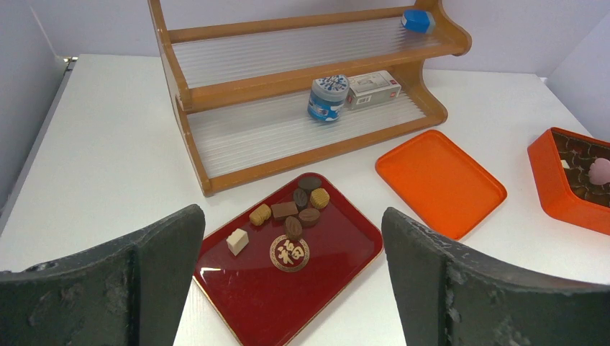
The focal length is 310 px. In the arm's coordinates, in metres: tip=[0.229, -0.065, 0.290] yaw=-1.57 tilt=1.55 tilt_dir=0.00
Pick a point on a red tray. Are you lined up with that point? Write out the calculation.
Red tray: pixel (267, 300)
Going straight down, the gripper lands at: (259, 332)
Gap right in the picture ~ 0.007 m
Gap up in the picture ~ 0.036 m
Picture right, in the arm's axes = (cos(yaw), sin(yaw)) = (cos(-1.57), sin(-1.57)) = (0.001, -1.000)
Picture up, in the arm's axes = (-sin(yaw), cos(yaw)) = (1.000, 0.001)
Move = gap right * picture right + gap up * picture up = 0.007 * (0.001, -1.000) + 0.036 * (1.000, 0.001) = (0.036, -0.007) m
New position = tip + move = (0.229, -0.065) + (0.036, -0.007) = (0.265, -0.072) m
Distance to move = sqrt(0.036**2 + (-0.007)**2) = 0.037 m
Lined up (within 0.02 m)? 0.037 >= 0.02, so no
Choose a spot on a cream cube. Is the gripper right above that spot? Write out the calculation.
Cream cube: pixel (238, 238)
Going straight down, the gripper lands at: (259, 332)
Gap right in the picture ~ -0.040 m
Gap up in the picture ~ 0.106 m
Picture right, in the arm's axes = (cos(yaw), sin(yaw)) = (cos(-1.57), sin(-1.57)) = (0.001, -1.000)
Picture up, in the arm's axes = (-sin(yaw), cos(yaw)) = (1.000, 0.001)
Move = gap right * picture right + gap up * picture up = -0.040 * (0.001, -1.000) + 0.106 * (1.000, 0.001) = (0.106, 0.040) m
New position = tip + move = (0.229, -0.065) + (0.106, 0.040) = (0.335, -0.025) m
Distance to move = sqrt(0.106**2 + 0.040**2) = 0.113 m
Lined up (within 0.02 m)? 0.113 >= 0.02, so no
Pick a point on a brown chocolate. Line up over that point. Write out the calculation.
Brown chocolate: pixel (283, 209)
Going straight down, the gripper lands at: (259, 332)
Gap right in the picture ~ 0.017 m
Gap up in the picture ~ 0.160 m
Picture right, in the arm's axes = (cos(yaw), sin(yaw)) = (cos(-1.57), sin(-1.57)) = (0.001, -1.000)
Picture up, in the arm's axes = (-sin(yaw), cos(yaw)) = (1.000, 0.001)
Move = gap right * picture right + gap up * picture up = 0.017 * (0.001, -1.000) + 0.160 * (1.000, 0.001) = (0.160, -0.017) m
New position = tip + move = (0.229, -0.065) + (0.160, -0.017) = (0.389, -0.082) m
Distance to move = sqrt(0.160**2 + (-0.017)**2) = 0.161 m
Lined up before moving (within 0.02 m)? 0.161 >= 0.02, so no
